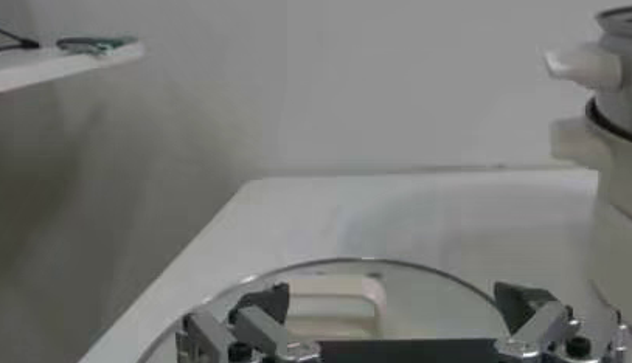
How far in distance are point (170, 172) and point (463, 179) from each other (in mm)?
436

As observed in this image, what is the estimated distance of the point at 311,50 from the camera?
688 mm

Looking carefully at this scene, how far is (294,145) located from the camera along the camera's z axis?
2.426ft

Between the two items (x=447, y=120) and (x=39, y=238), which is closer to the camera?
(x=447, y=120)

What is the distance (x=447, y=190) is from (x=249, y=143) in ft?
0.972

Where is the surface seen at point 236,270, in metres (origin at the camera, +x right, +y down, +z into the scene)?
(-0.075, 0.086, 0.506)

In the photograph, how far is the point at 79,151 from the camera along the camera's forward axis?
81.5cm

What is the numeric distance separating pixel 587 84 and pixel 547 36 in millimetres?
320

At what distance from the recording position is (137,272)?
86.9cm

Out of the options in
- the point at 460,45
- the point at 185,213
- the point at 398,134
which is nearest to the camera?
the point at 460,45

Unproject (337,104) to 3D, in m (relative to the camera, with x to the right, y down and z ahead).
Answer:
(0.031, -0.106, 0.705)

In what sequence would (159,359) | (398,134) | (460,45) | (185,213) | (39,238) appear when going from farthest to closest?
(39,238), (185,213), (398,134), (460,45), (159,359)

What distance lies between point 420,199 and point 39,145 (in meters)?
0.593

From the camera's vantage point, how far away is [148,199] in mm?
819

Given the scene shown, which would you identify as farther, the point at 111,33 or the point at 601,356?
the point at 111,33

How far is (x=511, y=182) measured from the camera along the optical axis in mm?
633

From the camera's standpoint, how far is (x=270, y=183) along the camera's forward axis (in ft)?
2.374

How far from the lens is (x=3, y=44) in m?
0.752

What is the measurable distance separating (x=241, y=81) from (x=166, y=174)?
0.629ft

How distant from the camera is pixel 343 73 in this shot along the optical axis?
689mm

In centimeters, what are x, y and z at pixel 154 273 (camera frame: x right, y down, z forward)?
(-26.1, 15.0, 86.3)

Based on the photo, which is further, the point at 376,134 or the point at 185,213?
the point at 185,213

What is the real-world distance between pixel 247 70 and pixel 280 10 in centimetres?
9.5
